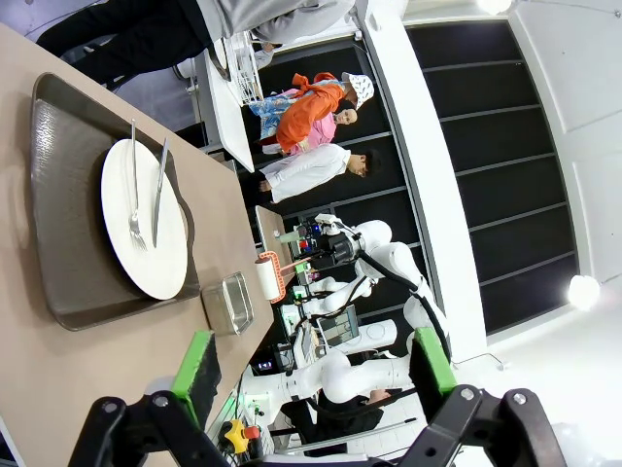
1. I want to know how far the surface at 526,56 is from the camera. Report lengths in m. Digits only.
4.28
2. When you look at this photo, can you tell me which of the two, the surface at 559,304 or the tray at pixel 58,194, is positioned farther away from the camera that took it?
surface at 559,304
3. What is the depth value of the surface at 74,134? Report lengths in m. Digits only.
0.38
4. I need to know if the surface at 431,119 is closer than 2.1 m to the camera.
No
5. How far back from the lens is the surface at 462,141? Report lengths in m. Digits only.
4.49
6. Let me know the depth of the surface at 109,95. Report lengths in m. Digits only.
0.48
7. How far do you reckon the tray at pixel 58,194 is from the surface at 109,95? Report lengths in m. Digits only.
0.24
8. Report the depth value at the surface at 608,262. Report lengths in m. Digits only.
3.71
